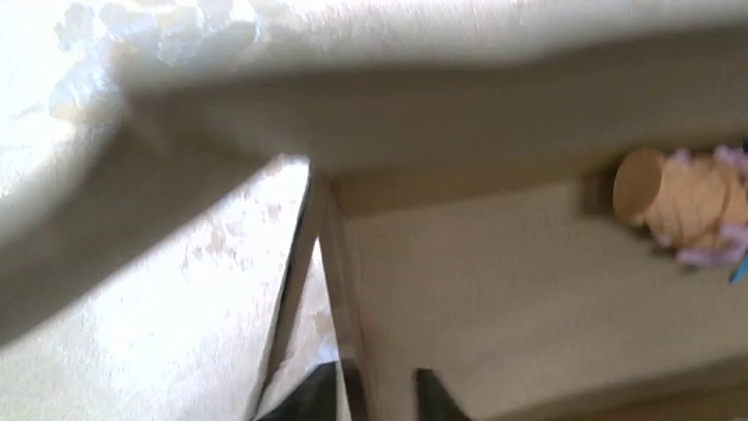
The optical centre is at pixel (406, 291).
Position of the small toy ice-cream cone w.r.t. the fingertips, camera axes x forward, y left, z up, in cm.
Answer:
2.8, -9.9, 5.6
